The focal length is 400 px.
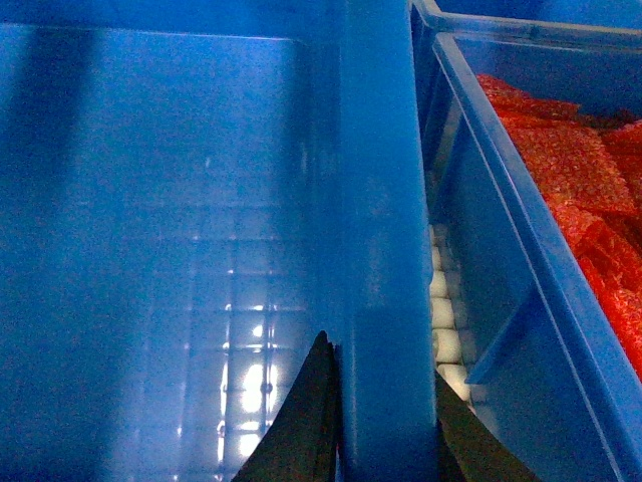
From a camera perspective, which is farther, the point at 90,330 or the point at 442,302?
the point at 442,302

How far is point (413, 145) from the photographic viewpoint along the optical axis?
79 mm

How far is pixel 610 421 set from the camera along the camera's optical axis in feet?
0.505

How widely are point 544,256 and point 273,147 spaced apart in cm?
16.9

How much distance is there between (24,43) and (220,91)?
5.27 inches

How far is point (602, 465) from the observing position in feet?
0.520

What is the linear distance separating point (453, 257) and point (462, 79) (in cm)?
14.9

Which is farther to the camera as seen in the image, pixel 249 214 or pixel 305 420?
pixel 249 214

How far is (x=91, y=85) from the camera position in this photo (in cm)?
26.4

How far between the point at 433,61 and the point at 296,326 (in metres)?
0.286

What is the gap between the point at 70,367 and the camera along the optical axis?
0.206m

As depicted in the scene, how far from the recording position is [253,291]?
0.226 meters

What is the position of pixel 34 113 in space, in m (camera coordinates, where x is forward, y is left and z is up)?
(0.253, 0.185, 0.085)

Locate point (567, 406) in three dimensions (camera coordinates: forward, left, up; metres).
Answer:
(0.180, -0.108, -0.071)

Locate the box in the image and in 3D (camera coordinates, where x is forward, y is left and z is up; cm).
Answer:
[371, 231], at (7.4, -0.8, 0.3)

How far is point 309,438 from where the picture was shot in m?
0.063

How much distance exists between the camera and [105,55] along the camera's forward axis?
272 mm

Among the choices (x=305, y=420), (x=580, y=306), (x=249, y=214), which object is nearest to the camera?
(x=305, y=420)
